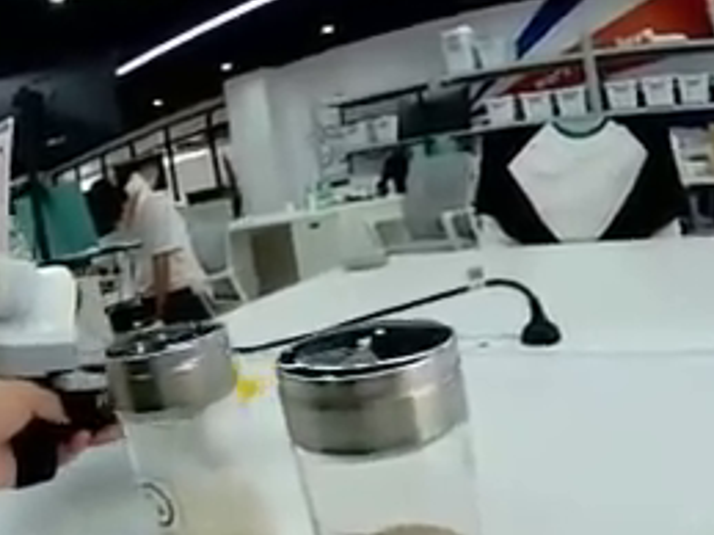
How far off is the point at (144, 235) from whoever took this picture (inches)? 95.5 in
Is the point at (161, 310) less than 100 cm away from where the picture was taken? no
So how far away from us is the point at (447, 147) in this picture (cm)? 393.5 cm
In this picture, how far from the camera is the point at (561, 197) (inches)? 48.2 in
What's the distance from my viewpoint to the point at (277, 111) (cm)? 637.5 cm
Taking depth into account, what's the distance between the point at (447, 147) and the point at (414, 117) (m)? 0.341 m
